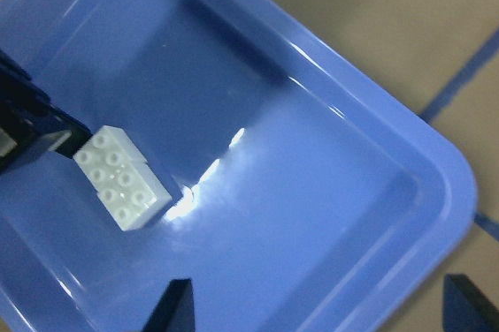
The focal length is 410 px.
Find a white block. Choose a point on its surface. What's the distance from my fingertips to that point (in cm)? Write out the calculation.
Where the fingertips would meet: pixel (315, 286), depth: about 16.0 cm
White block: pixel (111, 161), depth: about 26.4 cm
Forward = object depth - fingertip depth = 26.4 - 16.0 = 10.4 cm
Right of the fingertips: about -12.3 cm
Down from the fingertips: about -4.3 cm
Total distance = sqrt(forward^2 + right^2 + down^2) = sqrt(10.4^2 + (-12.3)^2 + (-4.3)^2) = 16.7 cm
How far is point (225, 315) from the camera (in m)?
0.260
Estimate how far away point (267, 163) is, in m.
0.265
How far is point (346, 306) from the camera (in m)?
0.227
